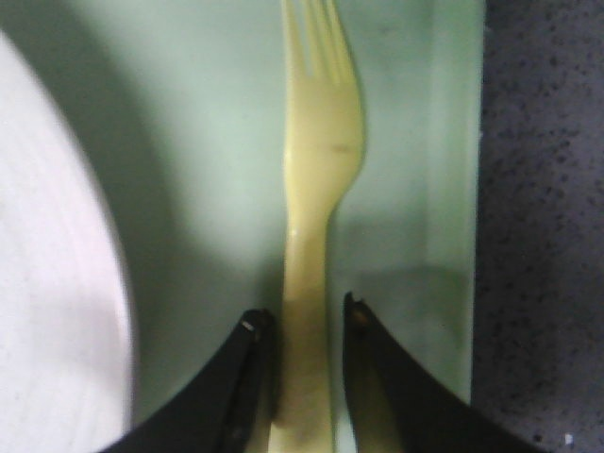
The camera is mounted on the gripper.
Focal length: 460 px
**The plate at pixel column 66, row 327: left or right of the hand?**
Looks like left.

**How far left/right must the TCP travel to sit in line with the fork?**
For the fork: 0.3 centimeters to the right.

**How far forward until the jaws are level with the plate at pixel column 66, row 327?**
The plate at pixel column 66, row 327: 1.1 centimeters.

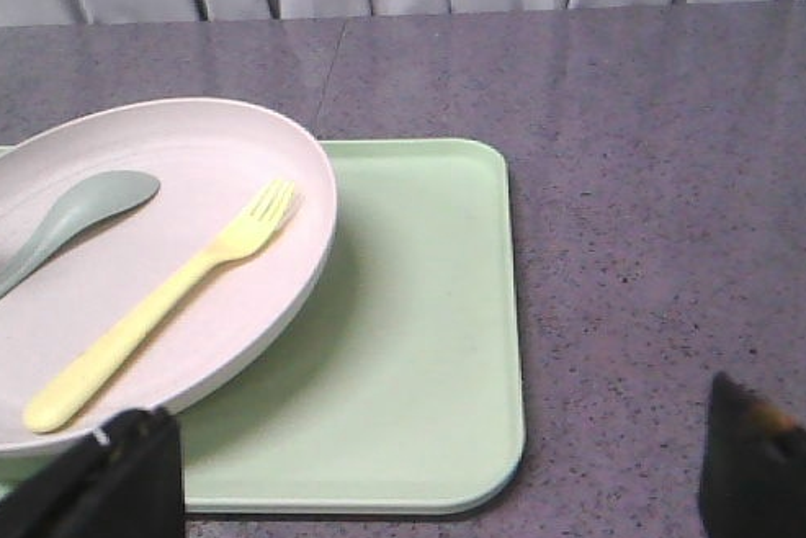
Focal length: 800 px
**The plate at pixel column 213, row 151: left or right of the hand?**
Looks like left.

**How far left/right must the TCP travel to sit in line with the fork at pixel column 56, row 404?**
For the fork: 16.3 centimeters to the left.

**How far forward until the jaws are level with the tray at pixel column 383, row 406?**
The tray at pixel column 383, row 406: 20.2 centimeters.

